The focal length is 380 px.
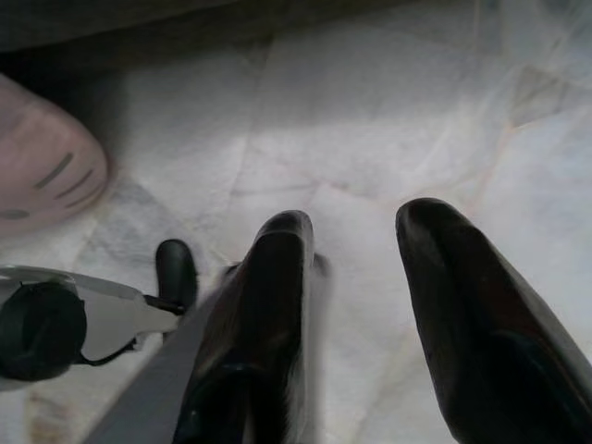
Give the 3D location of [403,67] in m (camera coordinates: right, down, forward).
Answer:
(0.175, -0.242, 0.603)

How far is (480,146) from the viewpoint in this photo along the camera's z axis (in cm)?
59.9

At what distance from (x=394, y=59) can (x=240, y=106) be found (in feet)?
0.873

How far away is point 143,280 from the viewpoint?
2.159 ft

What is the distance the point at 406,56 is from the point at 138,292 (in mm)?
537

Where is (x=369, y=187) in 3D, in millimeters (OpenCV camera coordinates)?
(122, -47, 617)

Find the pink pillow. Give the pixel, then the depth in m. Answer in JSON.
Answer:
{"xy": [46, 166], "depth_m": 0.501}

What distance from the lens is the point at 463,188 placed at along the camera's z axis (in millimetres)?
602

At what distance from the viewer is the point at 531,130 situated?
59.2 centimetres

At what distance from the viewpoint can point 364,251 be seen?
0.619 metres

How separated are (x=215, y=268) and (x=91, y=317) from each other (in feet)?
0.882

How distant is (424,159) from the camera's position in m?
0.607

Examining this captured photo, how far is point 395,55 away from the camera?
60.3cm

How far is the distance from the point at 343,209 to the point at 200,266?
26.7 cm

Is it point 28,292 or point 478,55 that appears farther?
point 478,55

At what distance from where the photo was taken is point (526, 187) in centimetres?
59.2

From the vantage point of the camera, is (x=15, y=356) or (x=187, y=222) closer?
(x=15, y=356)
